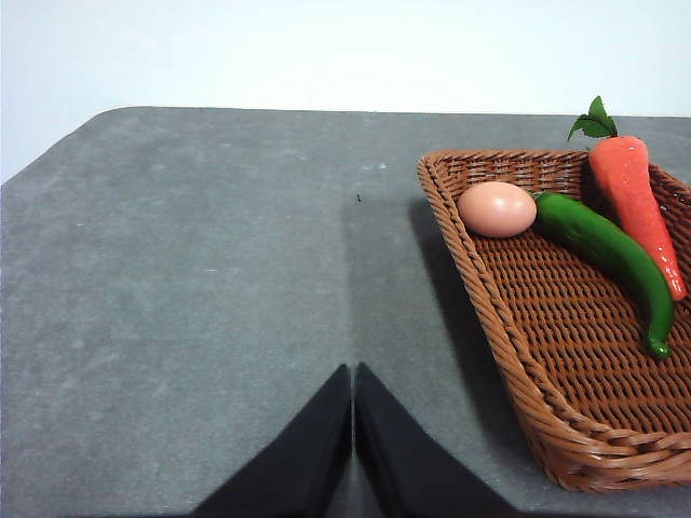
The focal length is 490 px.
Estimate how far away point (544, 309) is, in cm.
32.2
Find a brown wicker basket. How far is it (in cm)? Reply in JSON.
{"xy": [603, 410], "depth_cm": 25.4}
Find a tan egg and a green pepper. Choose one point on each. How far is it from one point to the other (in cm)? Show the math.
Tan egg: pixel (495, 209), depth ≈ 37.3 cm
Green pepper: pixel (565, 220), depth ≈ 37.1 cm
Gap in the image plane ≈ 5.3 cm
Depth gap = 37.3 - 37.1 = 0.2 cm
Straight-line distance = sqrt(gap in the image plane^2 + depth gap^2) = sqrt(5.3^2 + 0.2^2) = 5.3 cm
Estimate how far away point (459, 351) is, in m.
0.30
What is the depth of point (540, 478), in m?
0.23
